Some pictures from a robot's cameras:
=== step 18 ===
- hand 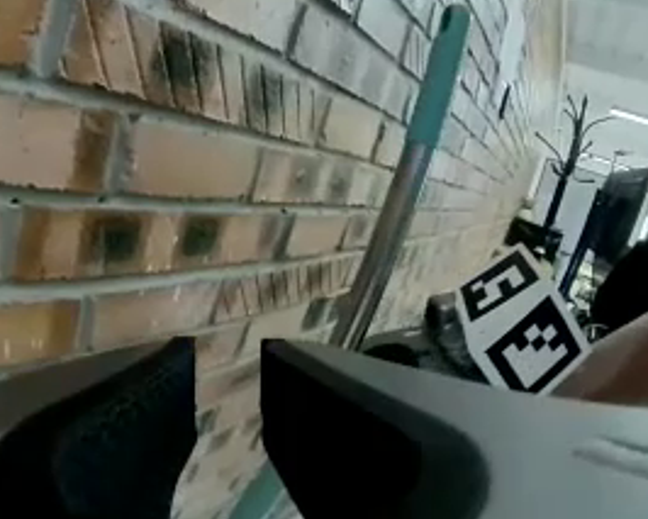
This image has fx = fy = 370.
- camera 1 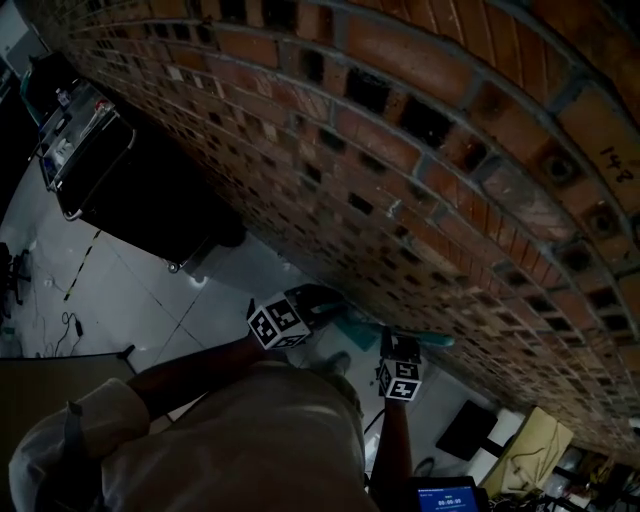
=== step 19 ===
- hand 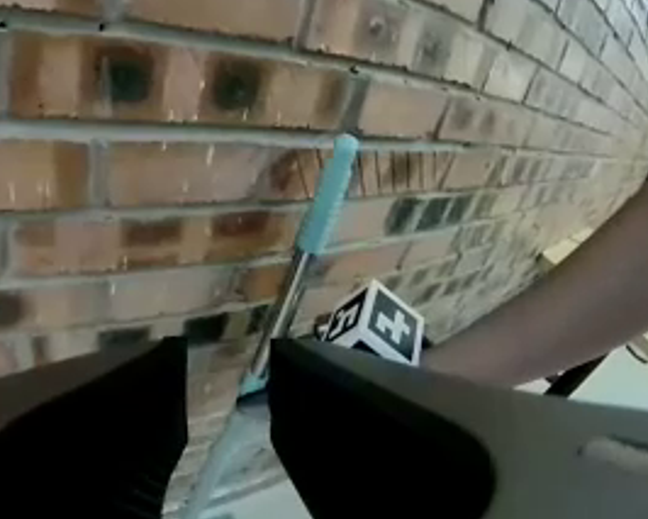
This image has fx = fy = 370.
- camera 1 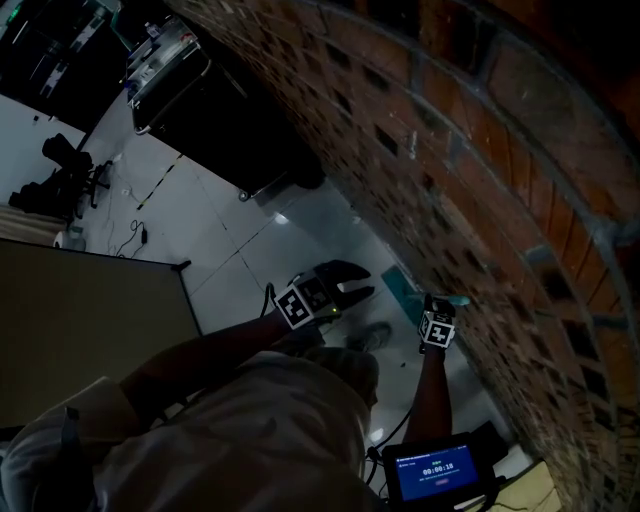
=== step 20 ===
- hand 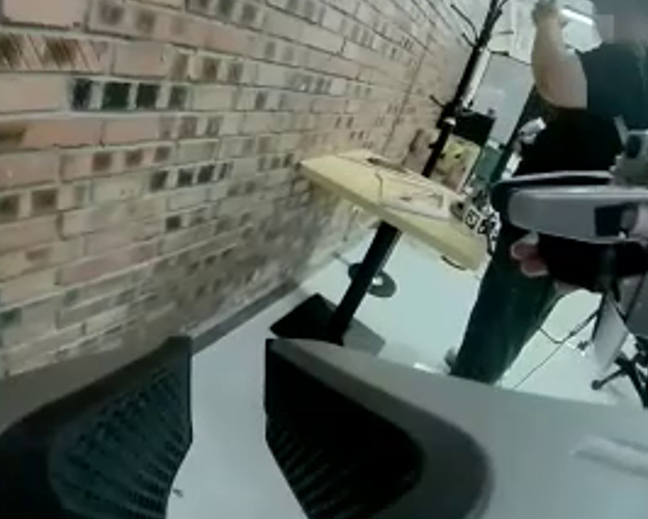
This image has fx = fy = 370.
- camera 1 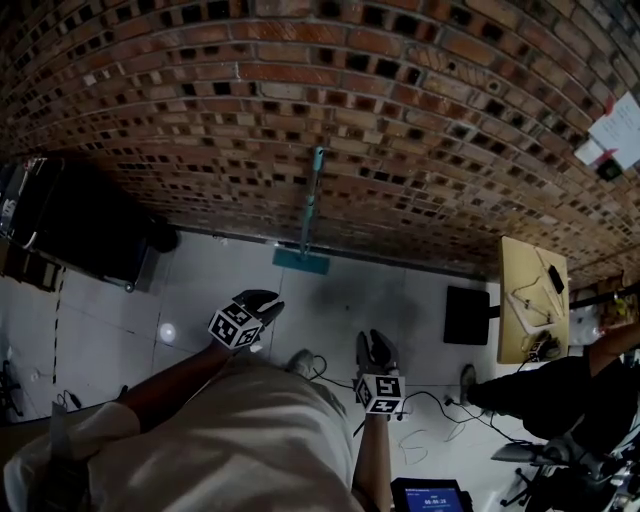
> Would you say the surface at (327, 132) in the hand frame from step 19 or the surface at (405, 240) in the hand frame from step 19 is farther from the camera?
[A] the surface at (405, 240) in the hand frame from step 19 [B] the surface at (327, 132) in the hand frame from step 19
A
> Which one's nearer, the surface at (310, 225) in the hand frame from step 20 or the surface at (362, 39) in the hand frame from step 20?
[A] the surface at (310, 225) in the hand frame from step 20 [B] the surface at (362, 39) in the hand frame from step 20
B
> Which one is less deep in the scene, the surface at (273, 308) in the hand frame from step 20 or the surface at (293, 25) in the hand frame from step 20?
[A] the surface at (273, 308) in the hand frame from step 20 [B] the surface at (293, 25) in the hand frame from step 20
B
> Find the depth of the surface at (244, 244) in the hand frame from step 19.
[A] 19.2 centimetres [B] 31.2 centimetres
B
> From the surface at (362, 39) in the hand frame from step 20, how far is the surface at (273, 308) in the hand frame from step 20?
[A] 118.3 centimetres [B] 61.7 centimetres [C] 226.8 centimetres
A
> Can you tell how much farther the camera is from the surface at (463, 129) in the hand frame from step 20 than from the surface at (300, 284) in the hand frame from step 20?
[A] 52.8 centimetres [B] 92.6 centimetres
A
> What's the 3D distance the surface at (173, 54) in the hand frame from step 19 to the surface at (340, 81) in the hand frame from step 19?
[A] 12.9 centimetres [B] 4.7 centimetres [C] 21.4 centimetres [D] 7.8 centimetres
A
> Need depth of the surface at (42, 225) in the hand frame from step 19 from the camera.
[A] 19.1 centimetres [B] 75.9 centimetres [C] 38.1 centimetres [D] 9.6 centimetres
A
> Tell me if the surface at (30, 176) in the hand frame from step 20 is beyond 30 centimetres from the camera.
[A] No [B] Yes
B
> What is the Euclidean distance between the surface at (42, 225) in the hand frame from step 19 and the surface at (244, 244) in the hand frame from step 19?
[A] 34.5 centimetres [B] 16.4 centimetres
B
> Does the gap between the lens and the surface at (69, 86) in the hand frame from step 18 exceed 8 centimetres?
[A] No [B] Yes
B
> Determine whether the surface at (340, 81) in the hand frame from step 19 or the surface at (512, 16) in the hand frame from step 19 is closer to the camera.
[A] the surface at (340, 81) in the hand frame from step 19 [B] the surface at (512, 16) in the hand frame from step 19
A
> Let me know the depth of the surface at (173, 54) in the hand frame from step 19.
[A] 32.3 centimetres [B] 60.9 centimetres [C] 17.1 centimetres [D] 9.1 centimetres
C
